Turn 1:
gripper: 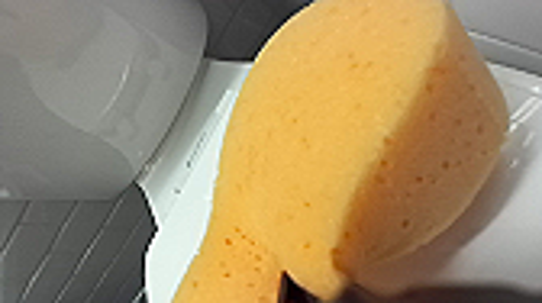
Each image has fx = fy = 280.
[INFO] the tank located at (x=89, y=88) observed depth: 31.8 centimetres
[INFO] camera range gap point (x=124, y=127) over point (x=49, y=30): 8.5 centimetres
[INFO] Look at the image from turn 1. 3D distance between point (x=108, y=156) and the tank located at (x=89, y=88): 9.6 centimetres
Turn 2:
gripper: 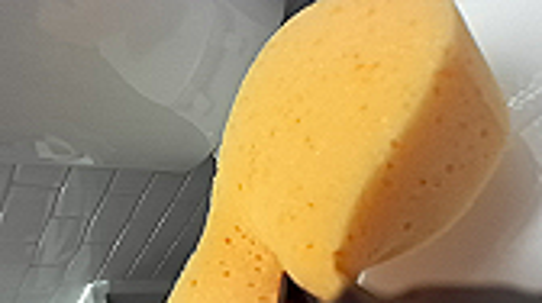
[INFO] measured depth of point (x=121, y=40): 29.5 centimetres
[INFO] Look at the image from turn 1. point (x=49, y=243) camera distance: 60.2 centimetres
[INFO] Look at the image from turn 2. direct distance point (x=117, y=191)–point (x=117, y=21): 43.4 centimetres
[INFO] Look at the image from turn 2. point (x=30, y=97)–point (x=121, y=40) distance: 11.1 centimetres
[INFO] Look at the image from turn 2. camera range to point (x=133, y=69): 31.6 centimetres
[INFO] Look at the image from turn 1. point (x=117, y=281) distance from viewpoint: 78.5 centimetres
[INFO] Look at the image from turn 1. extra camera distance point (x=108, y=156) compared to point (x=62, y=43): 8.8 centimetres
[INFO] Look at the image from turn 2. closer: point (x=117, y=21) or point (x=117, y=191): Point (x=117, y=21)
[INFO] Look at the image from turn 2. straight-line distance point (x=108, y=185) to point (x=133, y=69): 37.6 centimetres
